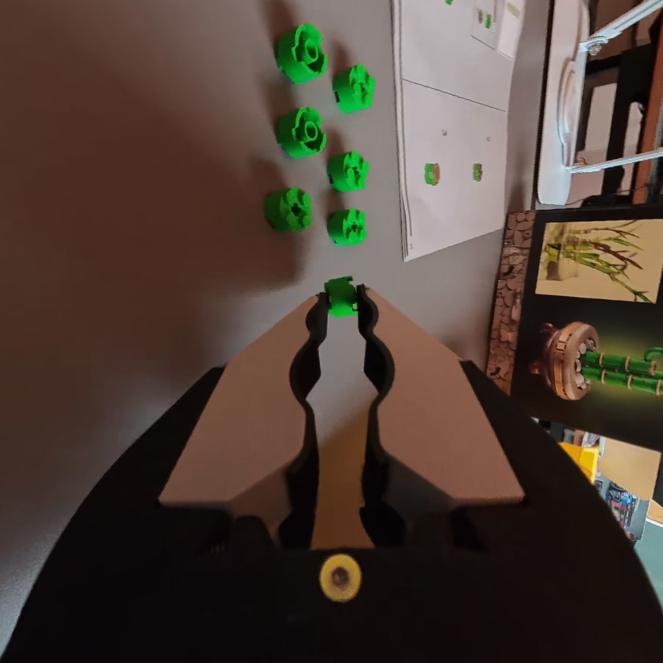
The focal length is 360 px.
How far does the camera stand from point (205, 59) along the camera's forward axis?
114 mm

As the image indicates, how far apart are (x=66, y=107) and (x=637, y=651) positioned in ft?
0.49

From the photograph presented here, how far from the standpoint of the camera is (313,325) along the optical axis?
0.12 m

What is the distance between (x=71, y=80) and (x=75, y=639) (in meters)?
0.12

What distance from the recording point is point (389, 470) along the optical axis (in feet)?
0.23

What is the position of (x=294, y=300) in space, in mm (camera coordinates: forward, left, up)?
(157, 15, 14)

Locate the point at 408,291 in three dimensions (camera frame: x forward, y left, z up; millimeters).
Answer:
(225, -50, 26)

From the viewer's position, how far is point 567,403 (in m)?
0.31

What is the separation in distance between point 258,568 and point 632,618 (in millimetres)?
52

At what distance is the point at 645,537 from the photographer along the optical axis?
3.56 m

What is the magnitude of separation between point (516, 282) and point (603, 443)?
174.1cm

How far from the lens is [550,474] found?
6.7cm

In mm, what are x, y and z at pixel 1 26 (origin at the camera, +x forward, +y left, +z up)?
(82, 72, 67)

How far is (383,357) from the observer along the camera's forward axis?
98mm

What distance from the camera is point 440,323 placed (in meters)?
0.27

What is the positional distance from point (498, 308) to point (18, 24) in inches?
13.80

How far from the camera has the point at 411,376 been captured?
9.1cm
